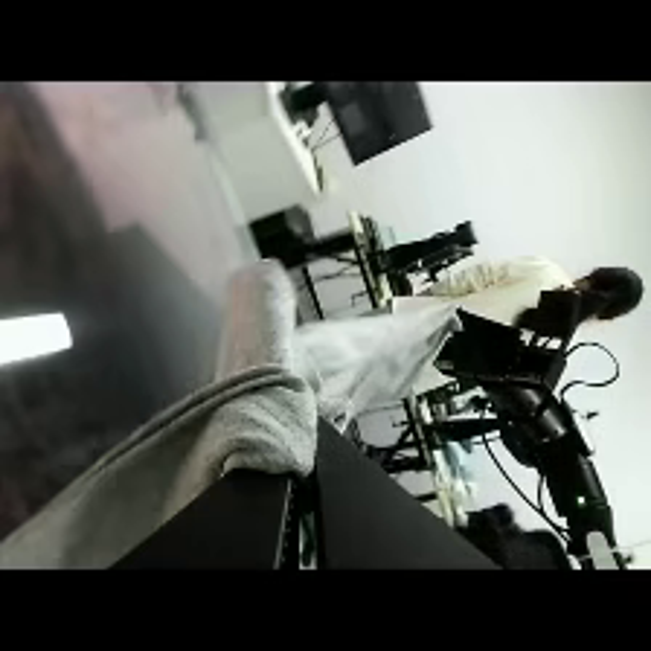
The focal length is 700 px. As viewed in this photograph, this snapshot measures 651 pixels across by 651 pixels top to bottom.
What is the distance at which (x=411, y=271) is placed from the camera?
2.90 meters

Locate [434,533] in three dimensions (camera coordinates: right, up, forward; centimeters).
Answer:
(2.0, -3.1, 10.8)

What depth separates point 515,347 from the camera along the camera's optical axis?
66.9 cm

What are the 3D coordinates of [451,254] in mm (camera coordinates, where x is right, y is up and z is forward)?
(604, 335, 2839)

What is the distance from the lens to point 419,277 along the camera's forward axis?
2900 millimetres

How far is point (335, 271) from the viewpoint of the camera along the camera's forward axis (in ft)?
12.09

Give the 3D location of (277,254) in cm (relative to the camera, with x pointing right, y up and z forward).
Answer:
(-10.9, 35.0, 296.4)

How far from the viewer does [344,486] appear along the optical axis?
0.13 metres

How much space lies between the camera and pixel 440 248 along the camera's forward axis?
9.318 feet

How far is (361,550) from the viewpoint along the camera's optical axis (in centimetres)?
10.6

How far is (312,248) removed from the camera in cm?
298.5

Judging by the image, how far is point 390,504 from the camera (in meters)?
0.12
